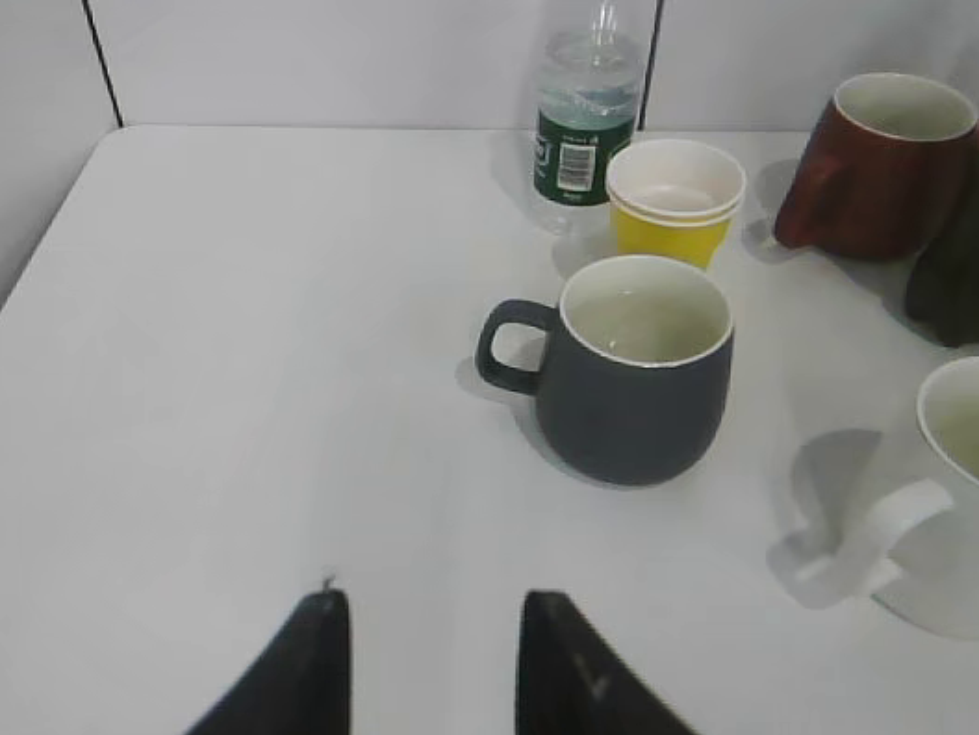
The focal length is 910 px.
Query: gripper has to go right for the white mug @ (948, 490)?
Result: Yes
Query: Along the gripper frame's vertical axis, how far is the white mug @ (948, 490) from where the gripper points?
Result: Down by 0.076 meters
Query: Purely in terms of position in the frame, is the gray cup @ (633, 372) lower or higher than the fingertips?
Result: Higher
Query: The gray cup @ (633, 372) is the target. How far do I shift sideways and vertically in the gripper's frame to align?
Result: Right by 0.089 meters, down by 0.045 meters
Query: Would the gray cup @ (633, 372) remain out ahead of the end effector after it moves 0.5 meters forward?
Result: No
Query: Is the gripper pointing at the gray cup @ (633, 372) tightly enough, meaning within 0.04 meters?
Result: No
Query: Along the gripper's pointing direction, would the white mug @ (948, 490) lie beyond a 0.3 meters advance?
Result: No
